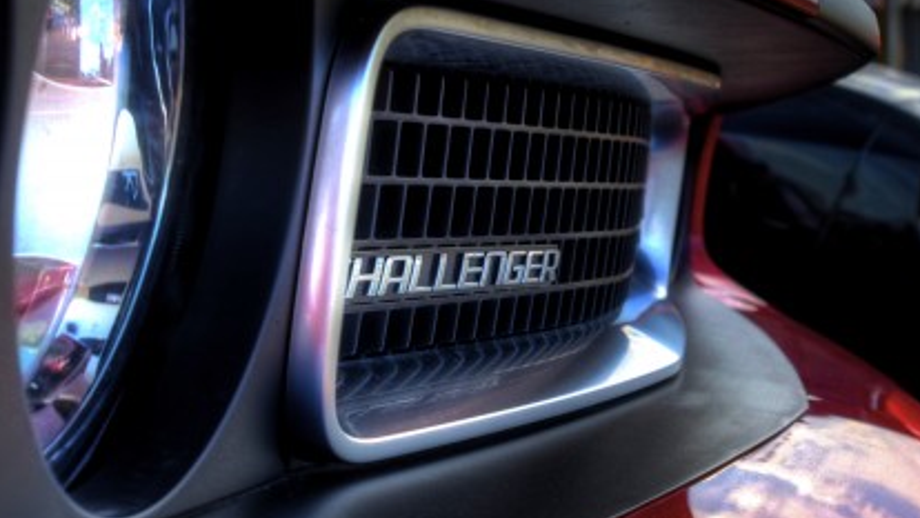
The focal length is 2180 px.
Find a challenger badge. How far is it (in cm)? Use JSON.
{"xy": [445, 272], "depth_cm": 76.2}
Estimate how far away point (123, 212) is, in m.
0.624
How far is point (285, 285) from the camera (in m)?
0.643
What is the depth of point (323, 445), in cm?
65.8
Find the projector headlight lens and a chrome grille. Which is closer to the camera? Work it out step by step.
Projector headlight lens: pixel (94, 165), depth ≈ 60.9 cm
Chrome grille: pixel (492, 236), depth ≈ 79.0 cm
Comparison: 60.9 < 79.0
Answer: projector headlight lens
